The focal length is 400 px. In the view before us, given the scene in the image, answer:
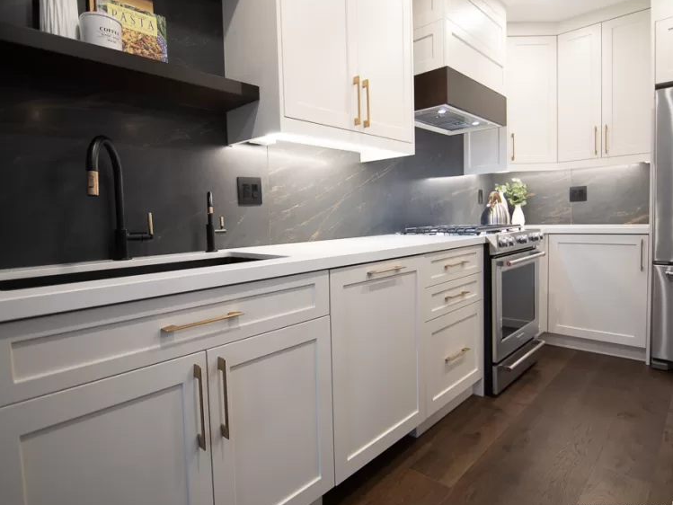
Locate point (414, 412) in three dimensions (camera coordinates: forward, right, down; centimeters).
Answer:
(182, 35, 71)

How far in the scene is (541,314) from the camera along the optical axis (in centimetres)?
320

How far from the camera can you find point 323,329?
1359 millimetres

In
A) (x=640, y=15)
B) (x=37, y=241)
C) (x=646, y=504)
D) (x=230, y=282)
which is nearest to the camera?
(x=230, y=282)

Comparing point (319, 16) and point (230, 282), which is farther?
point (319, 16)

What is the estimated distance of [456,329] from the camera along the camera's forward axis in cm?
209

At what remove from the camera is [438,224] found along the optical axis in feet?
9.90

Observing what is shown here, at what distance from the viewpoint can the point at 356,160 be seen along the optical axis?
7.60ft

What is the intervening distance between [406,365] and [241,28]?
5.16 feet

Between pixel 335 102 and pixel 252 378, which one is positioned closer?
pixel 252 378

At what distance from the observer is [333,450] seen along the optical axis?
4.65 feet

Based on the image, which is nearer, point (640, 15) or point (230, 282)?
point (230, 282)

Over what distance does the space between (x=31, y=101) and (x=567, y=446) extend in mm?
2473

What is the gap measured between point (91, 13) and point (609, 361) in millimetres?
3469

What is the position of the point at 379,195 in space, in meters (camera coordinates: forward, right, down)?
(2.50, 0.27, -0.36)

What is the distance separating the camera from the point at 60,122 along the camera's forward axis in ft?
4.22

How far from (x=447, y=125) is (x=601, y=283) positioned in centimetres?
160

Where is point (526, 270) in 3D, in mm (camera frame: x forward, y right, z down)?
(2658, 1240, 118)

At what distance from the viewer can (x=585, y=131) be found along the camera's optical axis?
3113 millimetres

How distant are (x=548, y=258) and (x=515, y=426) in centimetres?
158

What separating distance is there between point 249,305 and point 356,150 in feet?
4.33

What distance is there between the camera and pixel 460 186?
10.8ft

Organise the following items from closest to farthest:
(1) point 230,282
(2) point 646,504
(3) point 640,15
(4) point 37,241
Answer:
(1) point 230,282, (4) point 37,241, (2) point 646,504, (3) point 640,15
